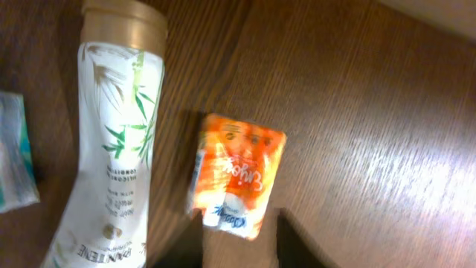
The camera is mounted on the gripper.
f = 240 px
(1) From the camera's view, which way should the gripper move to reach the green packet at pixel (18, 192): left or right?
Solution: left
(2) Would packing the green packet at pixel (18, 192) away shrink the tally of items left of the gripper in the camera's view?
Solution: yes
